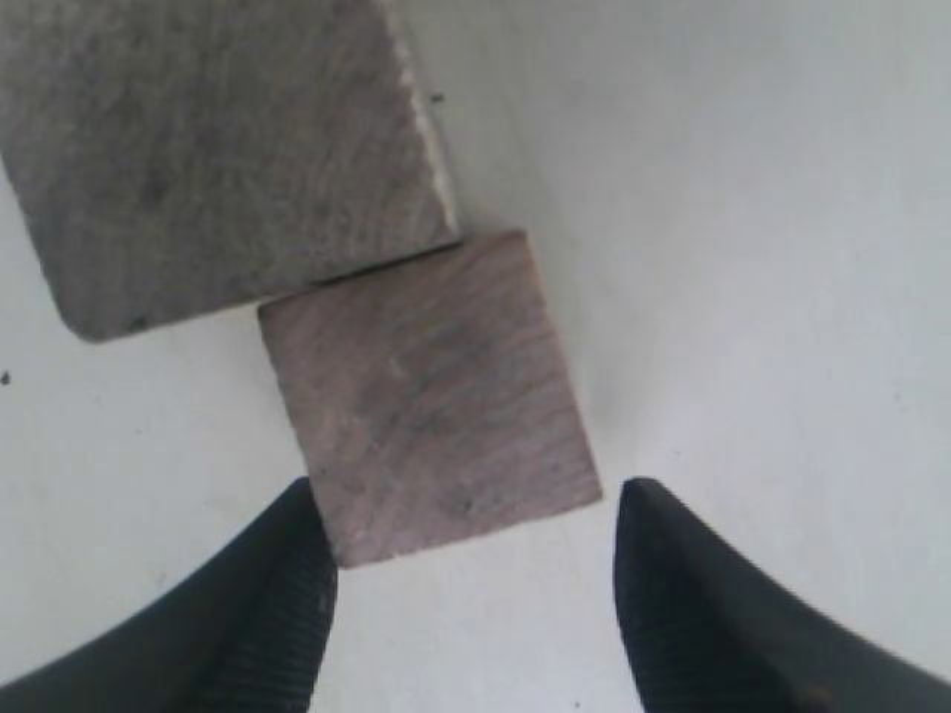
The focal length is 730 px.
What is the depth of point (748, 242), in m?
0.136
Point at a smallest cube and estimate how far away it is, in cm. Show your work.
Location: (431, 401)
Endpoints: (388, 266), (473, 536)
Apparent size = √((473 − 388)² + (536 − 266)²) = 283 px
Real size ≈ 3.8 cm
Distance = focal length × real size / apparent size = 730 × 3.8 / 283 = 9.8 cm
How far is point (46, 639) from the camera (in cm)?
15.4
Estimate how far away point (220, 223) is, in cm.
9.1
